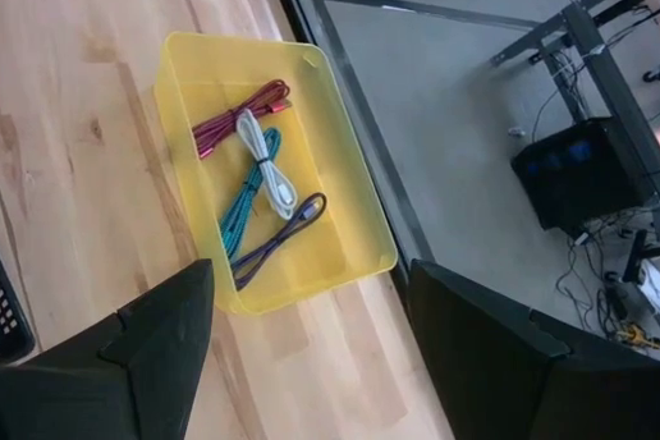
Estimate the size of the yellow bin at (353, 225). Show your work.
True size ≈ 27.1 cm
Edge pixels: (222, 36), (313, 294)
Apparent size = √((313 - 222)² + (294 - 36)²) = 274 px
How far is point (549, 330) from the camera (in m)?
0.07
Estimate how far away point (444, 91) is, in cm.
235.5
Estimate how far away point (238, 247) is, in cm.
39.7
